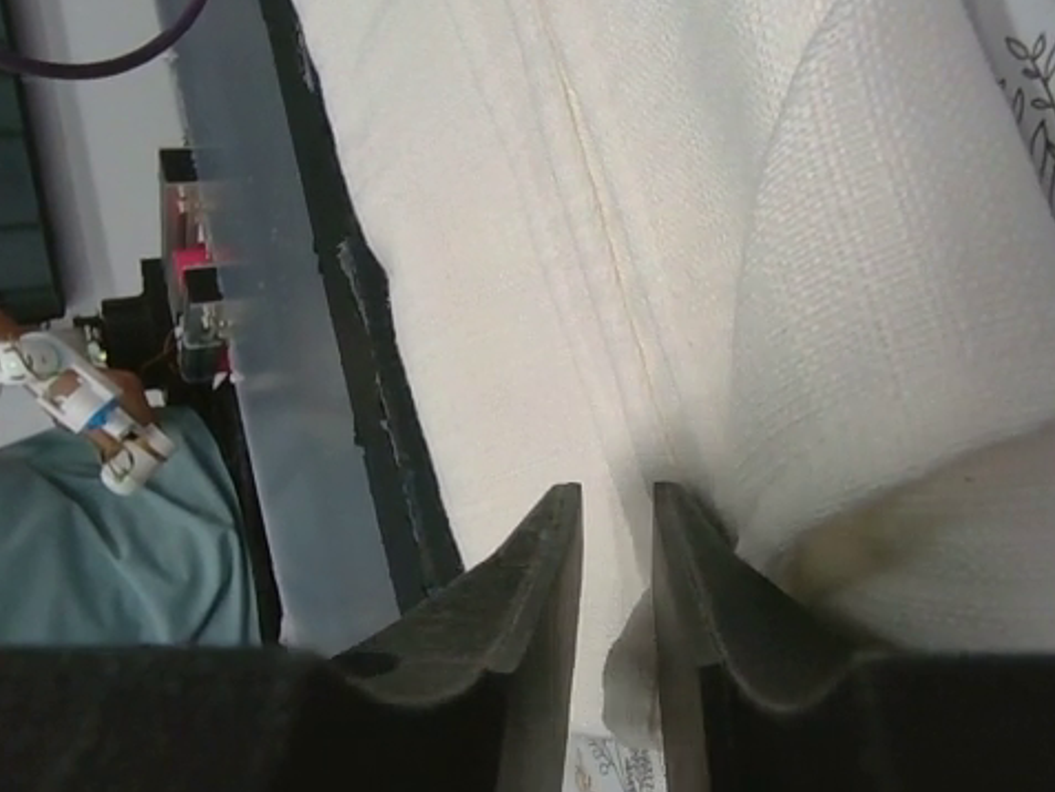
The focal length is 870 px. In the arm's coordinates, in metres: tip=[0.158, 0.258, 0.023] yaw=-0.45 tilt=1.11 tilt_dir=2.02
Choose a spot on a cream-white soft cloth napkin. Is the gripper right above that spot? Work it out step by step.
Cream-white soft cloth napkin: at (704, 220)
Going straight down, the gripper lands at: (639, 500)
Gap right in the picture ≈ 0.016 m
Gap up in the picture ≈ 0.049 m
Picture right, in the arm's axes = (cos(yaw), sin(yaw)) = (cos(-0.45), sin(-0.45)) = (0.900, -0.435)
Picture up, in the arm's axes = (-sin(yaw), cos(yaw)) = (0.435, 0.900)
Move = gap right × picture right + gap up × picture up = 0.016 × (0.900, -0.435) + 0.049 × (0.435, 0.900) = (0.036, 0.037) m
New position = tip + move = (0.158, 0.258) + (0.036, 0.037) = (0.194, 0.295) m
Length of the move = √(0.036² + 0.037²) = 0.052 m
Lined up (within 0.02 m)? 0.052 ≥ 0.02, so no
